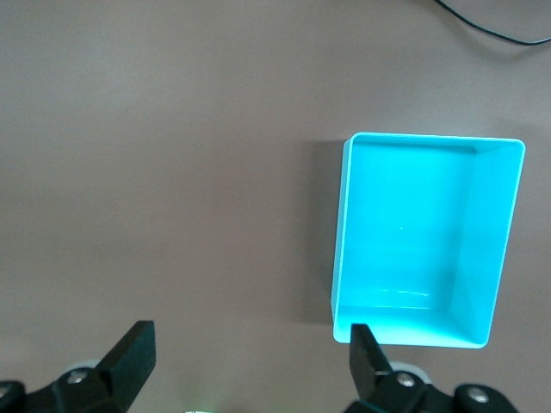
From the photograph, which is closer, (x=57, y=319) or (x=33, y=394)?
(x=33, y=394)

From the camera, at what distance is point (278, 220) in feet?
1.924

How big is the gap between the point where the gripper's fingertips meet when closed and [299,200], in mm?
424

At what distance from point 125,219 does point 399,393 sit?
58.3 centimetres

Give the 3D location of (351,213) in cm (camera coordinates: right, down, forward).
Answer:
(12.9, 1.0, 58.1)

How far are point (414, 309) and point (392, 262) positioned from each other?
102mm

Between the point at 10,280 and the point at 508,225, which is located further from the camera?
the point at 10,280

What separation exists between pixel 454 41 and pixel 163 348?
74.3cm

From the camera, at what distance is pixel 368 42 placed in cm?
52.6

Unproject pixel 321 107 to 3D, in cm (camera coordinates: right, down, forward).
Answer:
(7.2, -16.4, 54.7)

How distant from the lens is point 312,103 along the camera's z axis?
0.546 metres

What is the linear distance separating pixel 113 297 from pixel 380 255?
50.0 centimetres

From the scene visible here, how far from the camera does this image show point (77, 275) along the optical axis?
2.016 ft

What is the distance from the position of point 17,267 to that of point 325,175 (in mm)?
589

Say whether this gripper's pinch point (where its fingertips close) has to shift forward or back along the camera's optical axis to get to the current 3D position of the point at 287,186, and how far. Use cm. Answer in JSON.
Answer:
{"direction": "forward", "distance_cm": 41.0}

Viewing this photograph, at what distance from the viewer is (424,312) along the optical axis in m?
0.610

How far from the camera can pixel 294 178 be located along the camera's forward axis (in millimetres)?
571

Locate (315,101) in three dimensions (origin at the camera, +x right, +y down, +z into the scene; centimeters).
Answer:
(6.2, -17.5, 54.5)

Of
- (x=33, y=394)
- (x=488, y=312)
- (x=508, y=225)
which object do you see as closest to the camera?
(x=33, y=394)

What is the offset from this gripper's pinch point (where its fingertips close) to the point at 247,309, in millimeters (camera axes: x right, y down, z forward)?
(-45, 130, 458)

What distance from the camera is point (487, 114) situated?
544 millimetres

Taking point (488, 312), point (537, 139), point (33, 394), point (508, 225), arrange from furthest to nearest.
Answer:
point (537, 139) > point (488, 312) > point (508, 225) > point (33, 394)

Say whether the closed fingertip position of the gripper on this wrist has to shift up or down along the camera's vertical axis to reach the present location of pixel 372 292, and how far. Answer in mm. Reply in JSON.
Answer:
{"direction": "down", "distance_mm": 96}

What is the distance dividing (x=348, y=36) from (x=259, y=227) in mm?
345

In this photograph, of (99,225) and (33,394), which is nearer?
(33,394)

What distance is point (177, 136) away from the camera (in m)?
0.561

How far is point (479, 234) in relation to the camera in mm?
545
